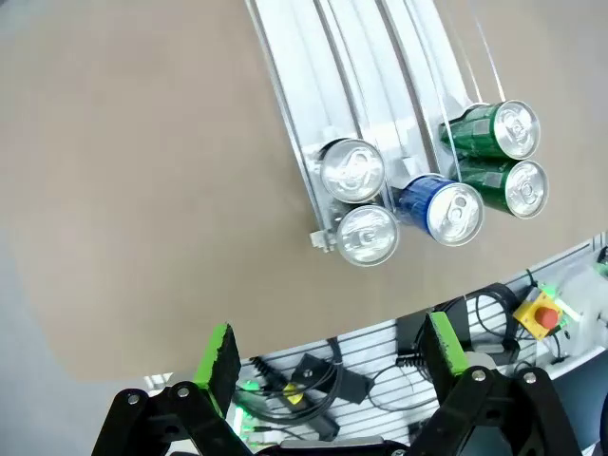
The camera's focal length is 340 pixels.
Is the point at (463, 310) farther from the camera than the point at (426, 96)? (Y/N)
Y
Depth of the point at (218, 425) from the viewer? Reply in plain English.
8.1 cm from the camera.
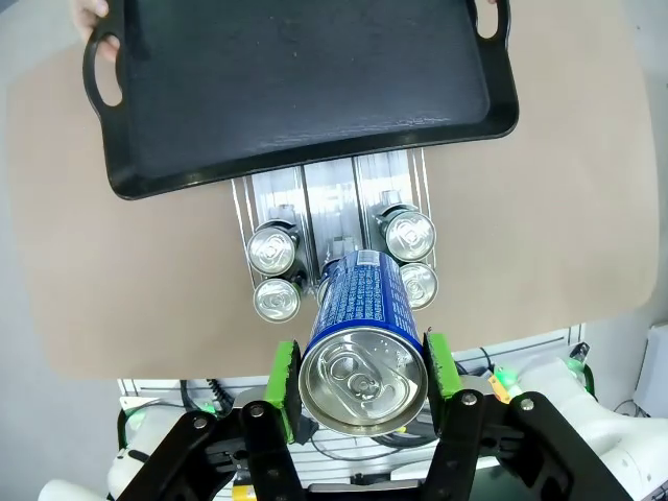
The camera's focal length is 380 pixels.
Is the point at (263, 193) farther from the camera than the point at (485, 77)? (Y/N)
Y
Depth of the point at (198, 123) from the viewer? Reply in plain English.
33.8 cm from the camera.
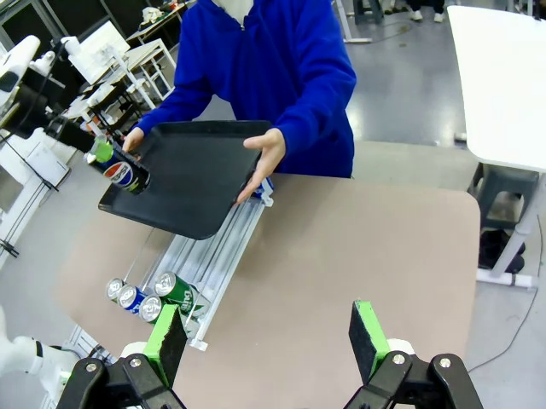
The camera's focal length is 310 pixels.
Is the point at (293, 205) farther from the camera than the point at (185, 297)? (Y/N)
Y
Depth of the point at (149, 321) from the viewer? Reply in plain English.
48.9 cm from the camera.
